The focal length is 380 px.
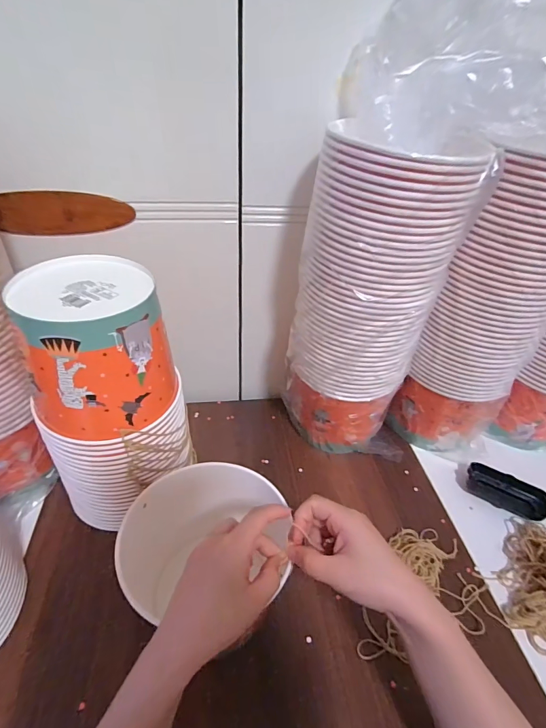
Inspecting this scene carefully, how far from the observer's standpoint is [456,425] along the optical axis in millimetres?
586

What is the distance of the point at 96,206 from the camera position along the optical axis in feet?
1.572

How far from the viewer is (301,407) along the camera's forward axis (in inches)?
23.03

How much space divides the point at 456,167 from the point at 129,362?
338 mm

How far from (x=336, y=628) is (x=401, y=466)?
0.272m

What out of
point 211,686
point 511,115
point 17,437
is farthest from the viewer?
point 17,437

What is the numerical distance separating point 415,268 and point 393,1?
27.5 centimetres

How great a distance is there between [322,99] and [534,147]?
23.4 centimetres

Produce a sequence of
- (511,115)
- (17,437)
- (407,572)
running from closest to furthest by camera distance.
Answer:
(407,572) < (511,115) < (17,437)

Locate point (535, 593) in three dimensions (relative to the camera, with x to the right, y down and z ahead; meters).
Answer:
(0.315, 0.278, 0.442)

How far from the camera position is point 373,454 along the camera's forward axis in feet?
2.022

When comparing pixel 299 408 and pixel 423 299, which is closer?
pixel 423 299

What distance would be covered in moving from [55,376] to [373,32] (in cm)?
47.7

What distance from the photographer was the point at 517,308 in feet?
1.450

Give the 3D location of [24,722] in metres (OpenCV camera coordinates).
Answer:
(-0.232, 0.336, 0.338)

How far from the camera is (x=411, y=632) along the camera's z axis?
0.286 meters

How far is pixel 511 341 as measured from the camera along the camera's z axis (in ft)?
1.554

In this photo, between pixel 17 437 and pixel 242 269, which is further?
pixel 242 269

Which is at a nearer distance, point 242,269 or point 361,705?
point 361,705

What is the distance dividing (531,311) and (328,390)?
25.5cm

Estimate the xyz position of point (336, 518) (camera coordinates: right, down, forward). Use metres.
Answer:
(0.053, 0.130, 0.310)

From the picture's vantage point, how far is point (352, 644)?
1.318 ft

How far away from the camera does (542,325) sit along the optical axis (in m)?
0.469
